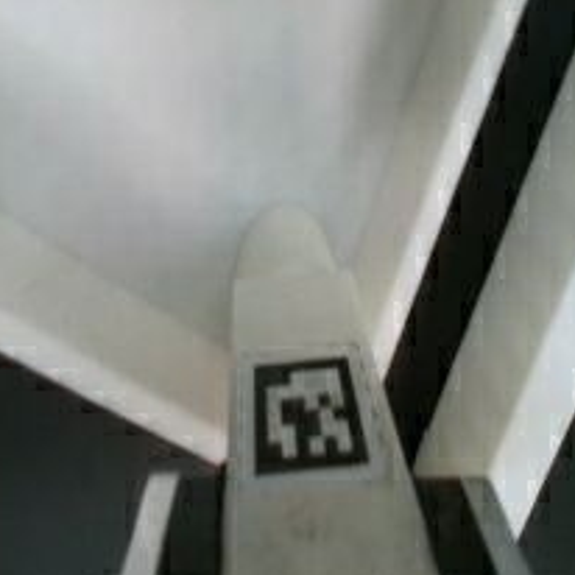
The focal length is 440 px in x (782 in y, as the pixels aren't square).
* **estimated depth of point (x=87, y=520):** 16 cm
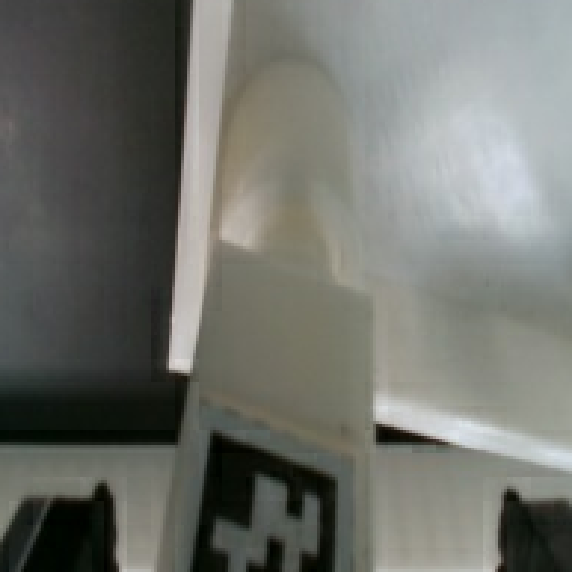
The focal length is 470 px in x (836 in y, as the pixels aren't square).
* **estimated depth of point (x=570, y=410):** 15 cm
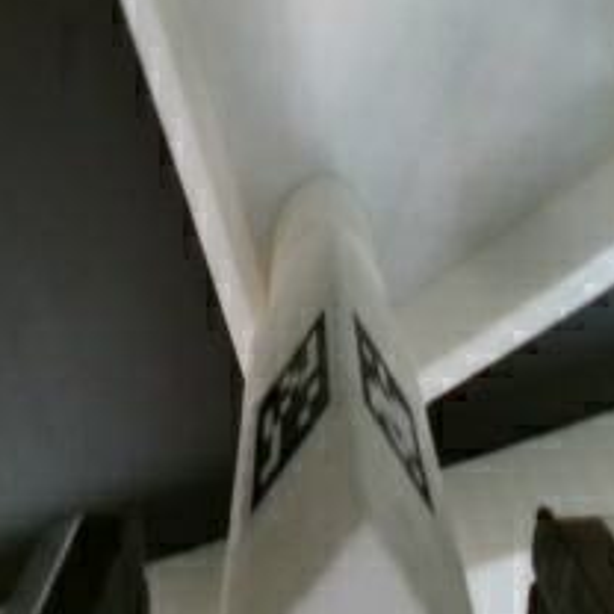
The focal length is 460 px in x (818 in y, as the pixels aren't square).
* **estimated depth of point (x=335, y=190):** 14 cm
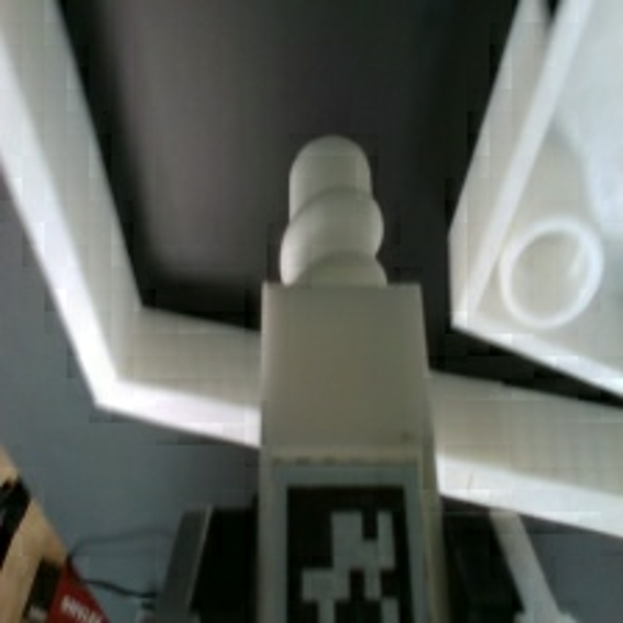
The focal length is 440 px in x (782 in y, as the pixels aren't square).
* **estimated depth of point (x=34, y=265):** 25 cm
